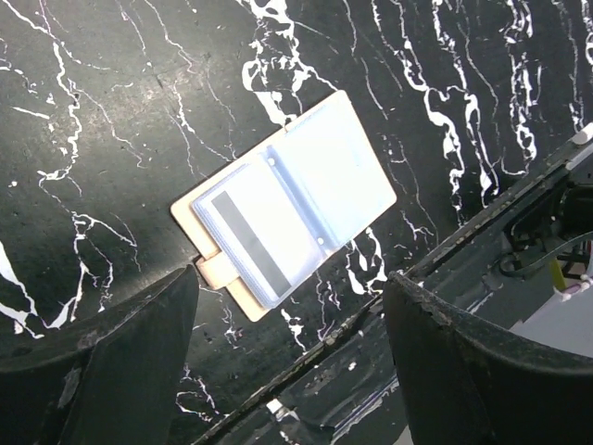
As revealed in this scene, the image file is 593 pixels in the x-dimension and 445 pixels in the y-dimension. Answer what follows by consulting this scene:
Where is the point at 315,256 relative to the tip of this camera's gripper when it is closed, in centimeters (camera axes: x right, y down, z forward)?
(1.8, 0.6, 15.4)

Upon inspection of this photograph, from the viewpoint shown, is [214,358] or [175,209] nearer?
[175,209]

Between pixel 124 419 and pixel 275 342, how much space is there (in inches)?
8.90

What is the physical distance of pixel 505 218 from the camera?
0.419 meters

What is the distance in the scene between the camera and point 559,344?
0.484 m

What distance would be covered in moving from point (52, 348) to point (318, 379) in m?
0.285

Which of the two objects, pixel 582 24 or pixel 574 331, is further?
pixel 574 331

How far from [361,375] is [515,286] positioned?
0.211 meters

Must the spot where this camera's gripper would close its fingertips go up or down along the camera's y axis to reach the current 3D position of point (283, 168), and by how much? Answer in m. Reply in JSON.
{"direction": "up", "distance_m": 0.058}

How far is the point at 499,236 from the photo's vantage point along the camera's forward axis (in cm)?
41.9

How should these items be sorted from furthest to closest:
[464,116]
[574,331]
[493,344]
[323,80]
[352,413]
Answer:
1. [574,331]
2. [464,116]
3. [352,413]
4. [323,80]
5. [493,344]

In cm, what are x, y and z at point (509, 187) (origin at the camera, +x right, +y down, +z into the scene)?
(22.2, -3.6, 41.8)

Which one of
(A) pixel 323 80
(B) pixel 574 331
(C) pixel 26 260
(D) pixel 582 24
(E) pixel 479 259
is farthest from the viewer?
(B) pixel 574 331

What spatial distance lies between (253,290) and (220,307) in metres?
0.027

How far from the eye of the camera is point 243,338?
293 mm

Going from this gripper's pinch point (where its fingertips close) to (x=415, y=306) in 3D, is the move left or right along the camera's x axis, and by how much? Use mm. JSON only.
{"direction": "right", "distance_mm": 36}

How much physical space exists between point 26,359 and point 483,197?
1.348 ft

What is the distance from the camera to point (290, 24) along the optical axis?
0.956ft

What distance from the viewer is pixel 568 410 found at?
5.1 centimetres

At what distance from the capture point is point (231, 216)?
0.267 metres

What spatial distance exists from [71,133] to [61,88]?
0.084 ft

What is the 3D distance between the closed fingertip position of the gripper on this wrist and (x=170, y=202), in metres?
0.141

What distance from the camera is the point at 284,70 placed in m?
0.292

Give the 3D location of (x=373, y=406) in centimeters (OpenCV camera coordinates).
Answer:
(6.9, 16.4, 35.5)

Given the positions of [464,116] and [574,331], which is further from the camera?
[574,331]

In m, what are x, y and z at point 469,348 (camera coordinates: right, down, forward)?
(0.034, 0.024, 0.077)

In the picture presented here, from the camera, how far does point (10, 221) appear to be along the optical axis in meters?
0.222
